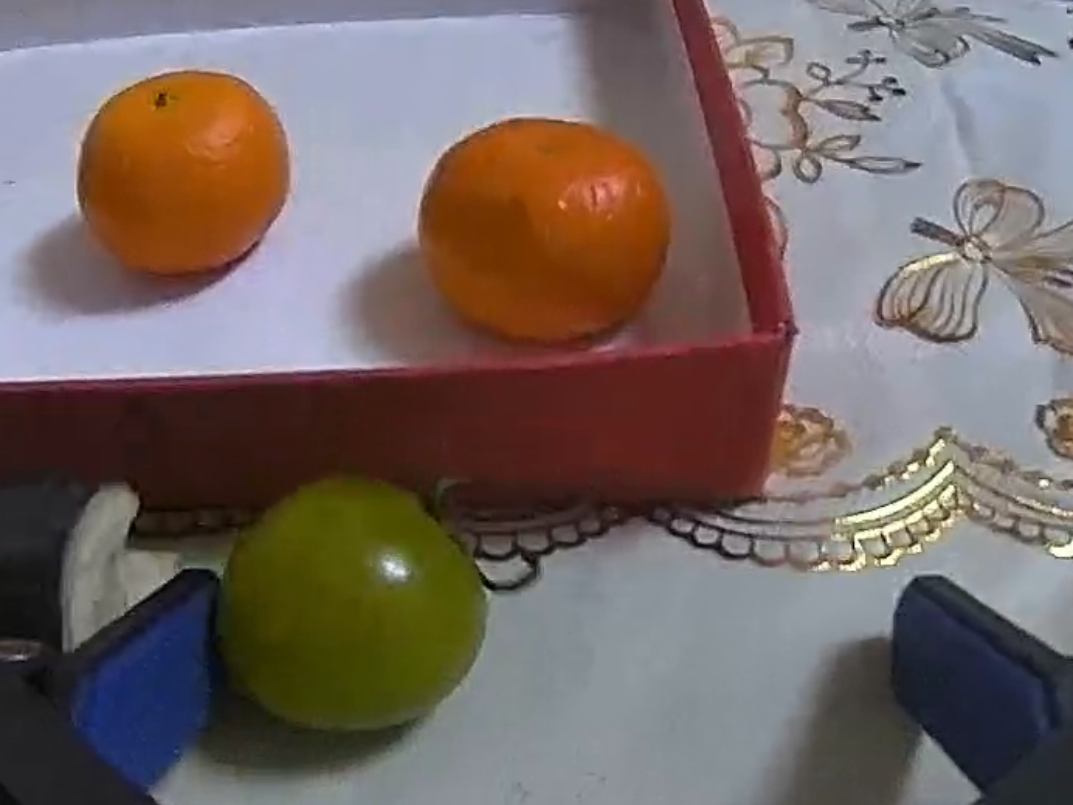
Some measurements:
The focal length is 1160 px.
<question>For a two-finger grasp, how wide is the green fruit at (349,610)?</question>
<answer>That'd be about 1.3 in.</answer>
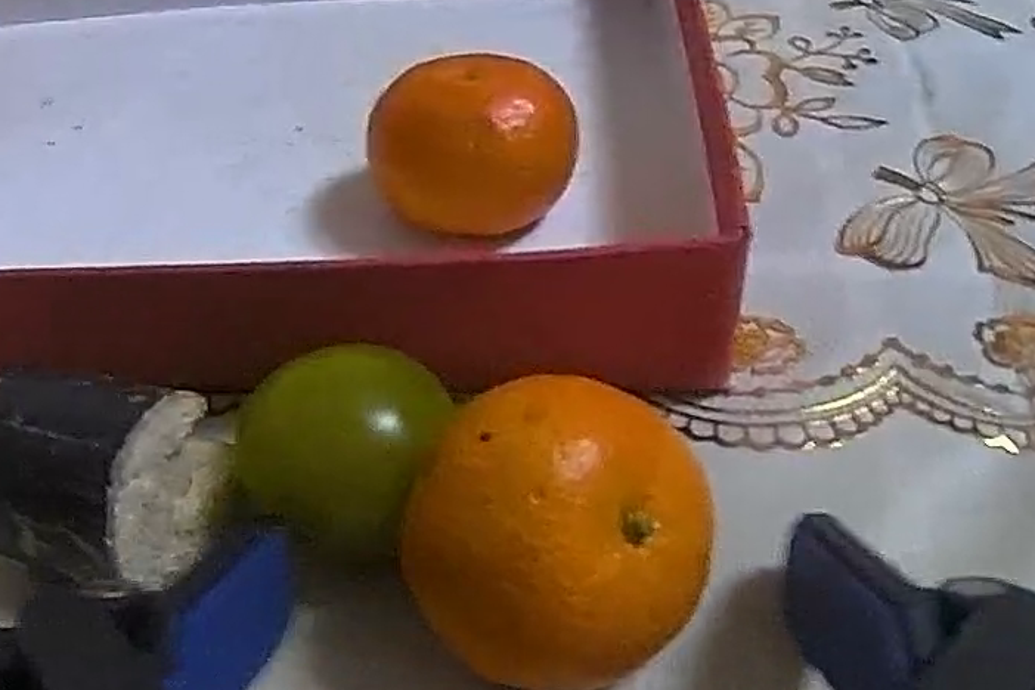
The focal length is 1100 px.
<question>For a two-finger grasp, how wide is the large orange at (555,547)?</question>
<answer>That'd be about 1.6 in.</answer>
